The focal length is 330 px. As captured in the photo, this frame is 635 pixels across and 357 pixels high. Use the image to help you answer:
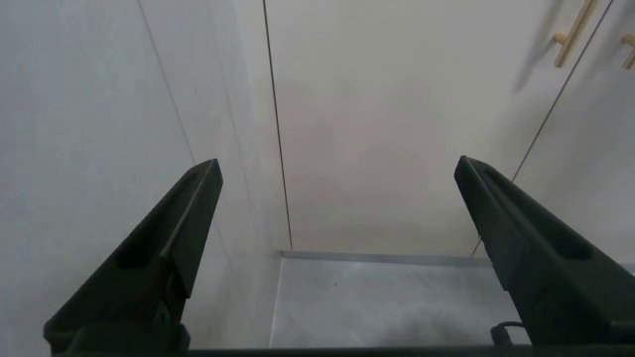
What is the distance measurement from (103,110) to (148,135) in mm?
44

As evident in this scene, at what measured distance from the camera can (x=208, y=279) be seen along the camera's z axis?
340 millimetres

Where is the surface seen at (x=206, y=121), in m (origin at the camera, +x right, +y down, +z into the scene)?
(-0.109, -0.061, 0.317)

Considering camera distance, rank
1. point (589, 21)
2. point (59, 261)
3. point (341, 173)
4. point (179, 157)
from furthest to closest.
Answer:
1. point (341, 173)
2. point (589, 21)
3. point (179, 157)
4. point (59, 261)

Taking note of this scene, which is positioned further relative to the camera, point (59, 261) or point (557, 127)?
point (557, 127)

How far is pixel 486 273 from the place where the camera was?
83.6cm

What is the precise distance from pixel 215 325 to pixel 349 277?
50.3 cm

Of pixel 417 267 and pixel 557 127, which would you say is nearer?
pixel 557 127

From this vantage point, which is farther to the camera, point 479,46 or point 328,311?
point 328,311

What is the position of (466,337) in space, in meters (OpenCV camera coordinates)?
(0.335, 0.347, 0.720)

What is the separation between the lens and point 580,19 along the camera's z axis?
0.379 meters

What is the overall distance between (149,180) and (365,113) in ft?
1.171

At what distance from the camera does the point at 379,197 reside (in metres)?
0.630

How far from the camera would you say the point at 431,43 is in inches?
16.67

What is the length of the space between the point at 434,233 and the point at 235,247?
1.462ft

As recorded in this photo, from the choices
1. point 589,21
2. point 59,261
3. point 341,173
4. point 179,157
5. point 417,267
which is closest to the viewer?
point 59,261

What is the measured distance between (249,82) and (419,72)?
0.243 metres

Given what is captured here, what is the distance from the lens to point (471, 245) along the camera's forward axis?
2.321 feet

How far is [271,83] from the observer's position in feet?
1.545

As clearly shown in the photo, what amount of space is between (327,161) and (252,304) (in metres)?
0.274

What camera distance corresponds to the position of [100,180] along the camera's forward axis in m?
0.177

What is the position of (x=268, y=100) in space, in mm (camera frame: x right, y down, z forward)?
(-76, -127, 496)

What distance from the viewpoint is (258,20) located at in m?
0.406
